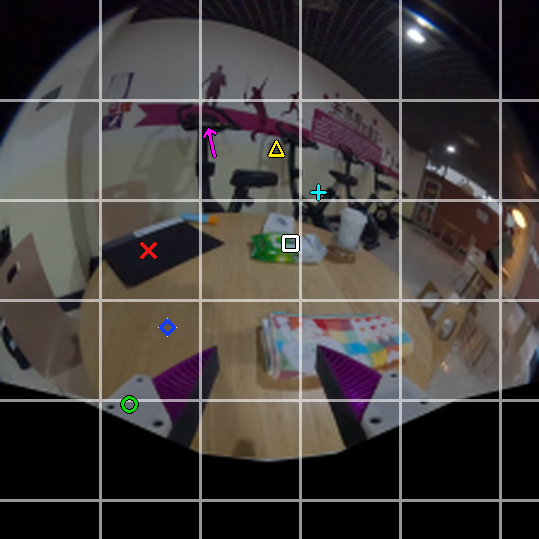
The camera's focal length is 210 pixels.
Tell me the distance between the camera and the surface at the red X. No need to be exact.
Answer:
20 inches
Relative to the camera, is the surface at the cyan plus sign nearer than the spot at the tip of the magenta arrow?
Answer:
No
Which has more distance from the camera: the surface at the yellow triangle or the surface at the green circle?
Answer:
The surface at the yellow triangle
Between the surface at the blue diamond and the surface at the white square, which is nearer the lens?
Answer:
The surface at the blue diamond
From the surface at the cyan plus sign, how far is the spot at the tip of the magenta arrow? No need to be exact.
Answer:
89 inches
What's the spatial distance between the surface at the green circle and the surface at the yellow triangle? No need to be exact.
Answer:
107 inches
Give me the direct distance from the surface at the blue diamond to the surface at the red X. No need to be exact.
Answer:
11 inches
